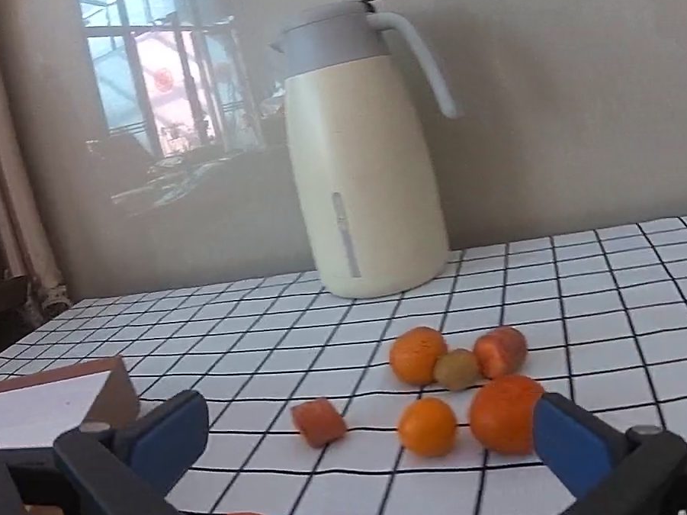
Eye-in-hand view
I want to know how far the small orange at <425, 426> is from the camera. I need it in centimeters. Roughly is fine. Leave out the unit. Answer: 28
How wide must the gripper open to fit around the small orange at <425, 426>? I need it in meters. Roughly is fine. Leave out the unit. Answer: 0.03
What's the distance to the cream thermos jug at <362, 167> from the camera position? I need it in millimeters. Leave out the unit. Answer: 488
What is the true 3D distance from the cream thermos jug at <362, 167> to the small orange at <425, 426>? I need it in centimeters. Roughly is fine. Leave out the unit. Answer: 27
